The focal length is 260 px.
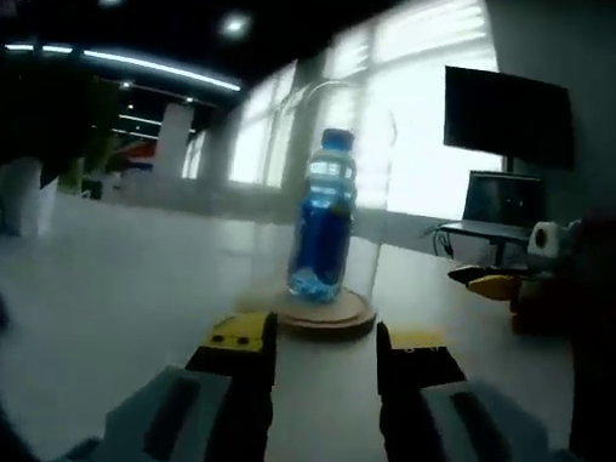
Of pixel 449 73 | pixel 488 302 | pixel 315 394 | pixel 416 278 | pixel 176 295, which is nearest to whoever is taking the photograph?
pixel 315 394

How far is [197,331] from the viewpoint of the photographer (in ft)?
0.719

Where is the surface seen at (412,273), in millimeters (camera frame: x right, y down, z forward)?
(268, 114, 621)

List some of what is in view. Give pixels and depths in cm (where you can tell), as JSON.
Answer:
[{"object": "dark monitor", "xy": [508, 117], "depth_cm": 71.0}, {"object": "white pot", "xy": [21, 187]}, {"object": "dome", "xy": [348, 169]}]

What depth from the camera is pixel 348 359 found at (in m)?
0.217

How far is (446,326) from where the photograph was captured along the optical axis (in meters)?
0.296

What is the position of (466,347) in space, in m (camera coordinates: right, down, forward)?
(0.176, 0.140, 0.233)

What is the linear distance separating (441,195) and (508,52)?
987mm

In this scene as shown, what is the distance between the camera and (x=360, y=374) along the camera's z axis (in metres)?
0.193

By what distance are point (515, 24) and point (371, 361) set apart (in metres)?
1.807

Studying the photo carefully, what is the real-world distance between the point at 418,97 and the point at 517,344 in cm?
165.1

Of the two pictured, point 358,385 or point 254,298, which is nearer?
point 358,385

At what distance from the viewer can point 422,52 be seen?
136.0cm

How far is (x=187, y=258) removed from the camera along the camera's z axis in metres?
0.453

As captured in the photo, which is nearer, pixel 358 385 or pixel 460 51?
pixel 358 385

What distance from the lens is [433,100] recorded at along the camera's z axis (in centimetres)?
132.9

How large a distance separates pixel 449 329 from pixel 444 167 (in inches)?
50.17

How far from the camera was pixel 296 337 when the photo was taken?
0.808ft
